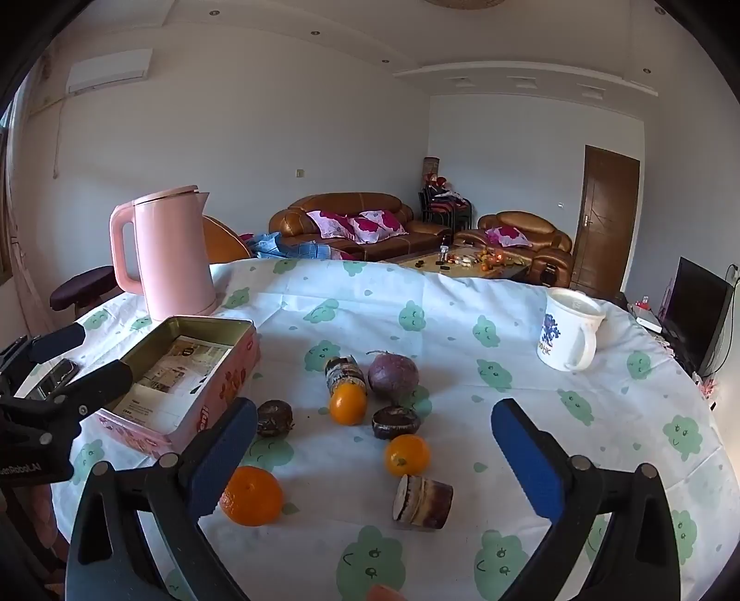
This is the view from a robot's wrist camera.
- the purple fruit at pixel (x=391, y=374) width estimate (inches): 2
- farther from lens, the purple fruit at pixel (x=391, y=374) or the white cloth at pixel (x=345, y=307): white cloth
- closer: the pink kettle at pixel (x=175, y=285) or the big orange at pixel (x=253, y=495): big orange
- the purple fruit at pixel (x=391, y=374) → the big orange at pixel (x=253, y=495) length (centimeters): 17
